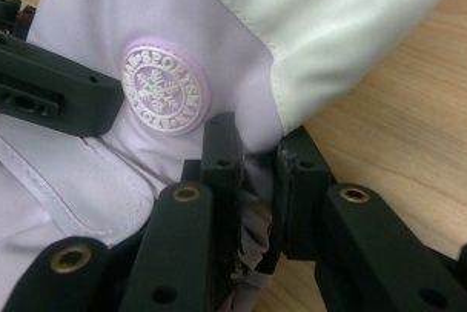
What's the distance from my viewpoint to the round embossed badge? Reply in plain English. I'd say 8.4 centimetres.
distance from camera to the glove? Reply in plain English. About 7.7 centimetres from the camera.
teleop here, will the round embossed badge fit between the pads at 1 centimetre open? No
